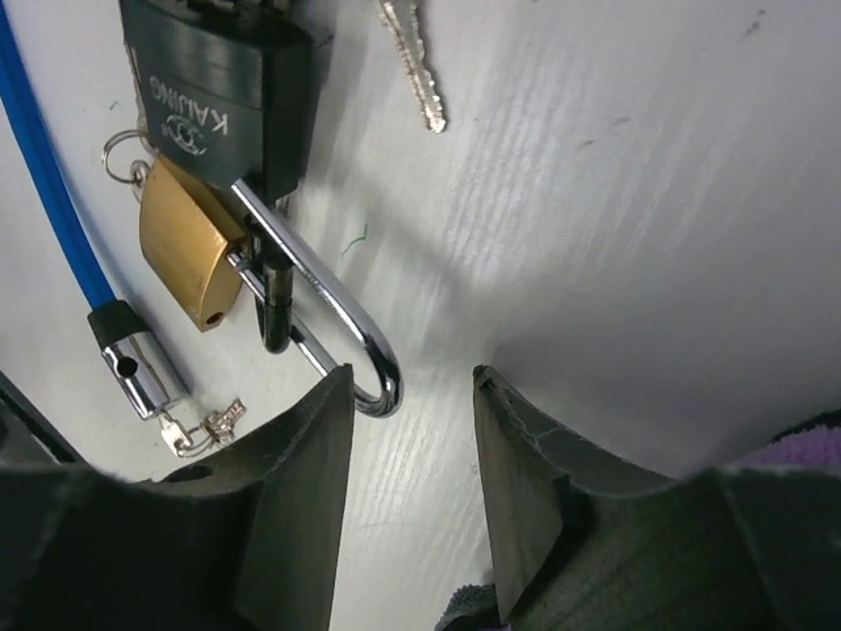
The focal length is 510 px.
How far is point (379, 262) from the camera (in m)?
0.160
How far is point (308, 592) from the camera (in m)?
0.087
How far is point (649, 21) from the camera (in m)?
0.099
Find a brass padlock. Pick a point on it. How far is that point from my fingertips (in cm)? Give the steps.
Where the fingertips would meet: at (414, 375), depth ≈ 14.9 cm
Brass padlock: at (188, 230), depth ≈ 18.4 cm
Ahead = object depth - fingertip depth = 18.4 - 14.9 = 3.5 cm
Right of the fingertips ≈ -8.2 cm
Down from the fingertips ≈ -4.8 cm
Distance = sqrt(ahead^2 + right^2 + down^2) = sqrt(3.5^2 + (-8.2)^2 + (-4.8)^2) = 10.1 cm
